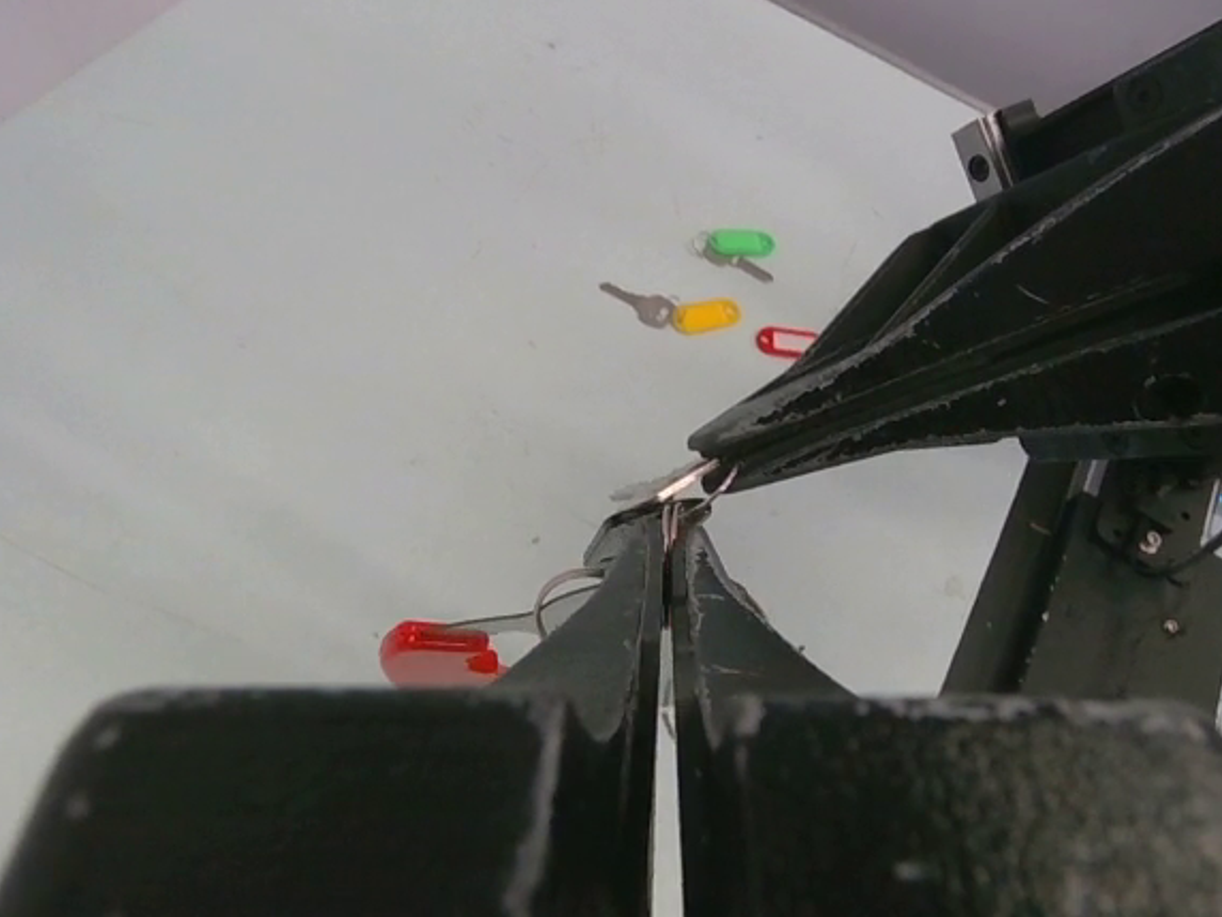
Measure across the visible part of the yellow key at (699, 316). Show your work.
True span ≈ 4.9 cm
Edges: (673, 321), (740, 310)
Span in the image = √((740 − 673)² + (321 − 310)²) = 68 px
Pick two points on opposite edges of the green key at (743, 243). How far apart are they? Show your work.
True span ≈ 5.0 cm
Edges: (708, 243), (774, 243)
Span in the image = 774 − 708 = 66 px
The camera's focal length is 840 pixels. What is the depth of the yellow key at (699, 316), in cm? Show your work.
Distance from the camera = focal length × true span / span in the image = 840 × 4.9 / 68 = 60.5 cm
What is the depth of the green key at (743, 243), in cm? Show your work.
Distance from the camera = focal length × true span / span in the image = 840 × 5.0 / 66 = 63.6 cm
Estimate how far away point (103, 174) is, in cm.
54.4
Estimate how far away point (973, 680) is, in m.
0.502
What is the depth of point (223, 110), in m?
0.582
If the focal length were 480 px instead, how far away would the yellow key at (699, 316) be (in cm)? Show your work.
Distance from the camera = focal length × true span / span in the image = 480 × 4.9 / 68 = 34.6 cm
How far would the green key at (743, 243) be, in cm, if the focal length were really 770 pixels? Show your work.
Distance from the camera = focal length × true span / span in the image = 770 × 5.0 / 66 = 58.3 cm
